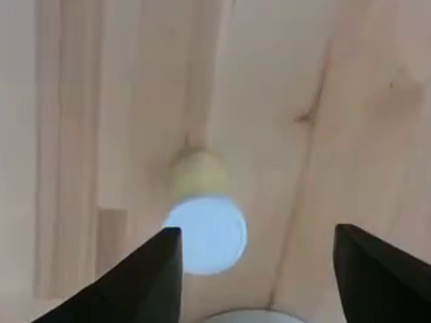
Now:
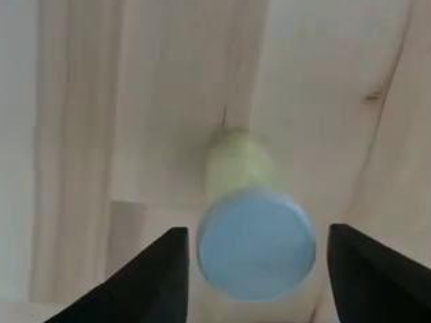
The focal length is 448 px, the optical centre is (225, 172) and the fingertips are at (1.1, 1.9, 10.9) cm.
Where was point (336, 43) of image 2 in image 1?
[272, 77]
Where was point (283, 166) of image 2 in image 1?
[237, 176]
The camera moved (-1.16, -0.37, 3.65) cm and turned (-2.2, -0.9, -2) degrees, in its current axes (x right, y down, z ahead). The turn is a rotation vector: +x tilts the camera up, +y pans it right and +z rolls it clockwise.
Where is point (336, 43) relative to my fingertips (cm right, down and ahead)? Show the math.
Same point in image 1: (272, 77)
Lens distortion: small
Without the rotation = (272, 77) rotated by (2.2, 0.9, 2) degrees = (283, 61)
Shift in x = 283 - 336 = -53 px
Pixels from centre = 283 - 225 = 58 px
Depth = (focal length * move right - pixels from centre * move ahead) / shift = (448 * (-1.16) - 58 * 3.65) / (-53) = (-519.68 - 211.7) / (-53) = -731.38 / (-53) = 13.8 cm
Right of the camera = (x - centre x) * depth / focal length = (336 - 225) * 13.8 / 448 = 3.4 cm
Down from the camera = (y - centre y) * depth / focal length = (43 - 172) * 13.8 / 448 = -4.0 cm
From the fingertips = (right, down, depth) - fingertips = (3.4, -4.0, 13.8) - (1.1, 1.9, 10.9) = (2.3, -5.9, 2.9) cm
Is that point where the fingertips would close? no
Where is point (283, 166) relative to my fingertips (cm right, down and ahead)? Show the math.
Same point in image 1: (237, 176)
Lens distortion: small
Without the rotation = (237, 176) rotated by (2.2, 0.9, 2) degrees = (244, 159)
Shift in x = 244 - 283 = -39 px
Pixels from centre = 244 - 225 = 19 px
Depth = (focal length * move right - pixels from centre * move ahead) / shift = (448 * (-1.16) - 19 * 3.65) / (-39) = (-519.68 - 69.35) / (-39) = -589.03 / (-39) = 15.1 cm
Right of the camera = (x - centre x) * depth / focal length = (283 - 225) * 15.1 / 448 = 2.0 cm
Down from the camera = (y - centre y) * depth / focal length = (166 - 172) * 15.1 / 448 = -0.2 cm
From the fingertips = (right, down, depth) - fingertips = (2.0, -0.2, 15.1) - (1.1, 1.9, 10.9) = (0.9, -2.1, 4.2) cm
Is that point where the fingertips would close? no
